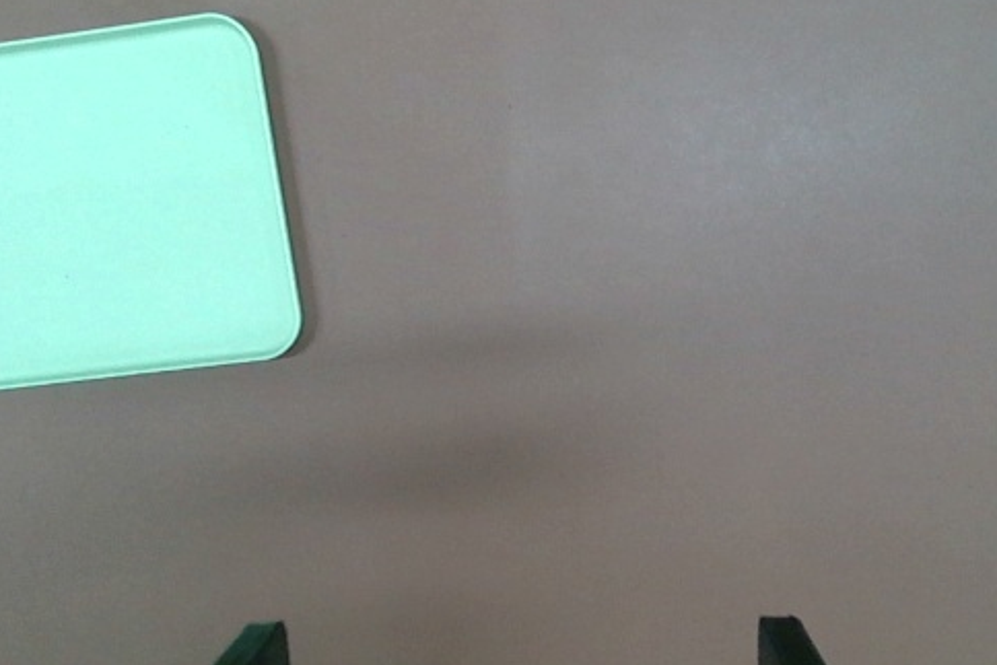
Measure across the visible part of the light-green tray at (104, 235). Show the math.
Real span ≈ 26.6 cm
Edge pixels: (71, 36), (109, 375)
Span in pixels = √((109 − 71)² + (375 − 36)²) = 341 px
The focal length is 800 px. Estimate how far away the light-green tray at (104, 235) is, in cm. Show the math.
Distance from the camera = focal length × real span ÷ span in pixels = 800 × 26.6 ÷ 341 = 62.4 cm
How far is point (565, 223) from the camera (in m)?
0.609
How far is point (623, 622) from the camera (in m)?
0.657
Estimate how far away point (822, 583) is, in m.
0.641
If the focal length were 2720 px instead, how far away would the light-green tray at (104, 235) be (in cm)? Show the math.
Distance from the camera = focal length × real span ÷ span in pixels = 2720 × 26.6 ÷ 341 = 212.2 cm
